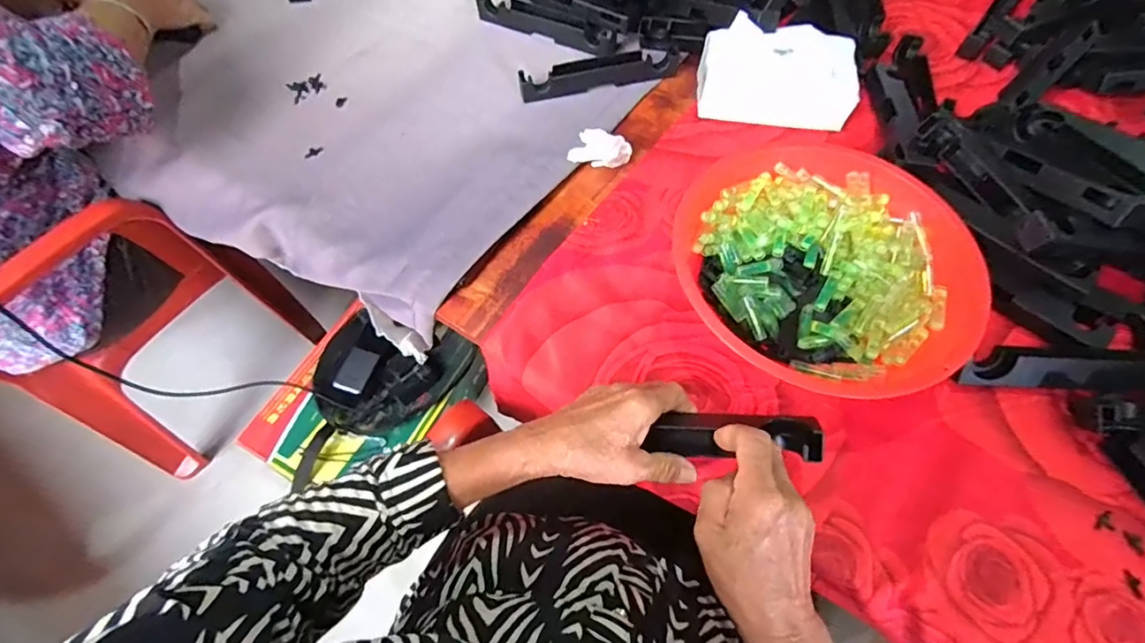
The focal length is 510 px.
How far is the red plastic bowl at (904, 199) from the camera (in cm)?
46.2
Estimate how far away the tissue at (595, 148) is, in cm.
56.0
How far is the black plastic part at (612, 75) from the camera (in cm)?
62.4
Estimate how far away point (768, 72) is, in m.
0.538
